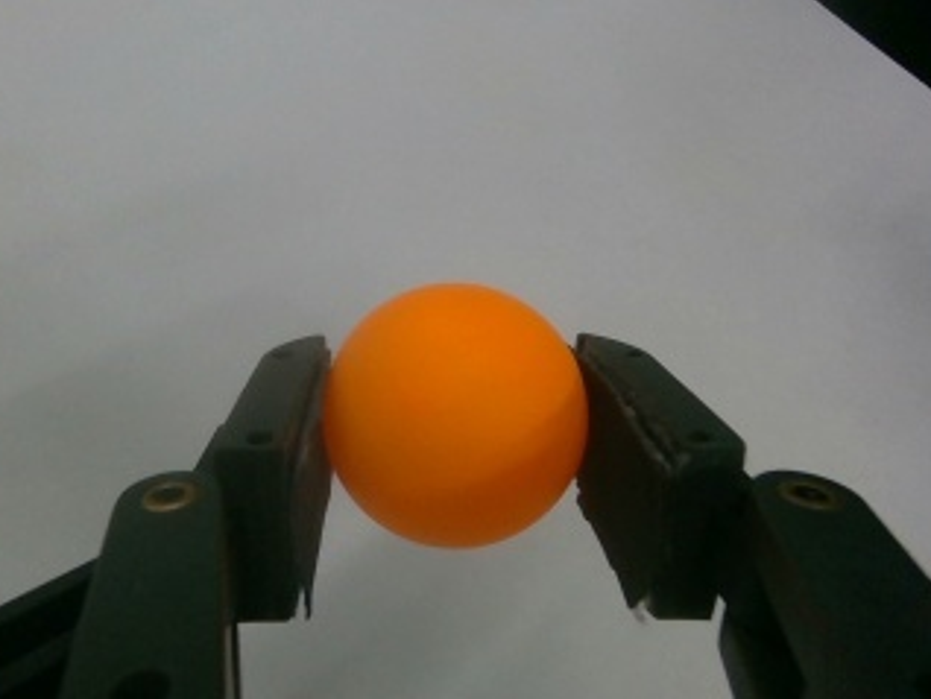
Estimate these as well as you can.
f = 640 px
What is the depth value of the orange ball? Roughly is fine.
Answer: 3 inches
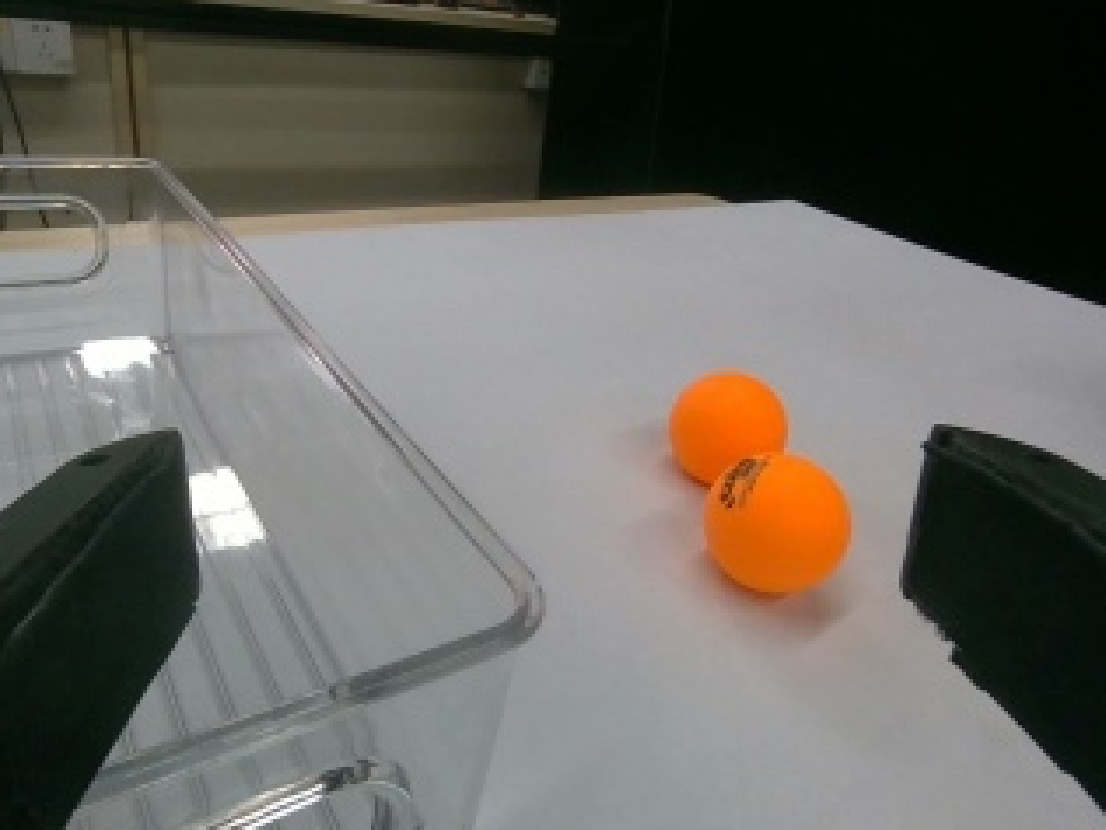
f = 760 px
What is the depth value of the orange ball located at [775, 506]? Roughly is fine.
Answer: 8 inches
